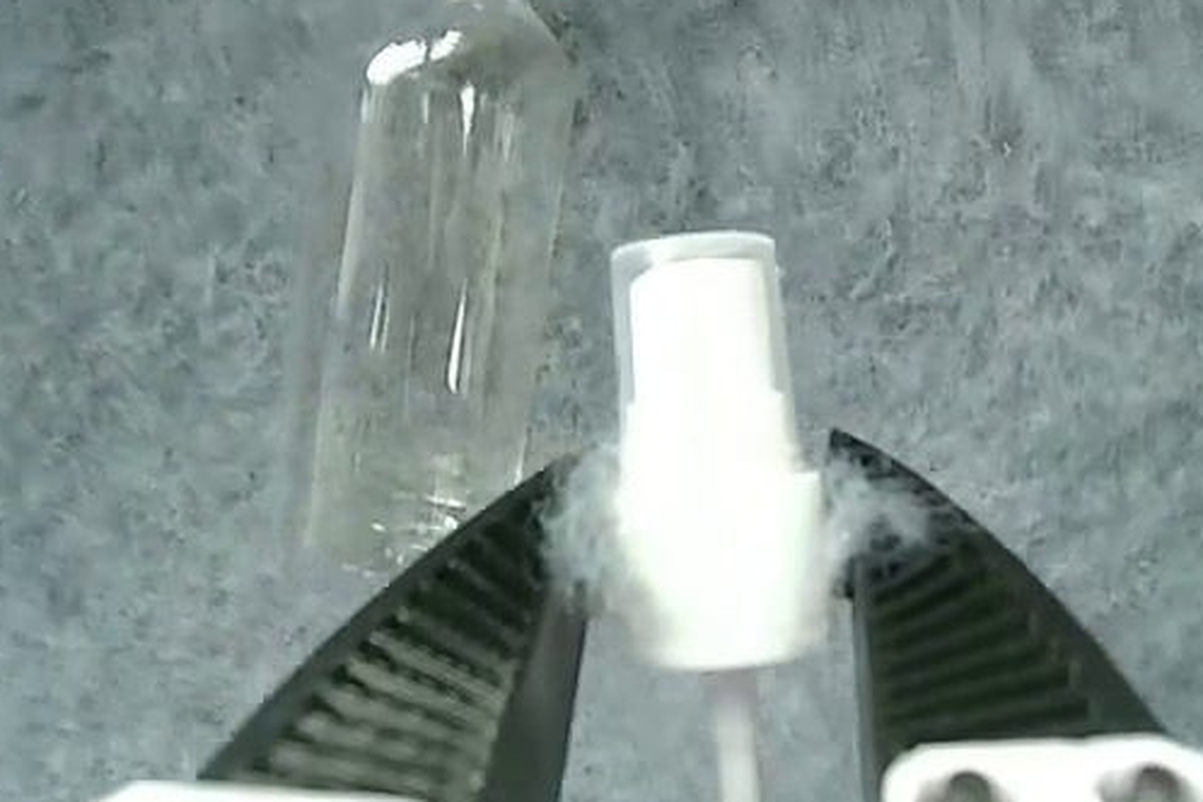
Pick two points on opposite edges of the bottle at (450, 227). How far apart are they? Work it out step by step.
Physical size ≈ 4.3 cm
Edges: (331, 210), (551, 242)
Apparent size = √((551 - 331)² + (242 - 210)²) = 222 px
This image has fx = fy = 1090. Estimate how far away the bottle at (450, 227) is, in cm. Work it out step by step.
Distance from the camera = focal length × physical size / apparent size = 1090 × 4.3 / 222 = 21.1 cm
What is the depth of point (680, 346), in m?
0.102
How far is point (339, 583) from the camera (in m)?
0.220
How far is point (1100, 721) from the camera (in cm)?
8.1
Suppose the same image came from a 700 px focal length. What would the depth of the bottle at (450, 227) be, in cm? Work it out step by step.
Distance from the camera = focal length × physical size / apparent size = 700 × 4.3 / 222 = 13.6 cm
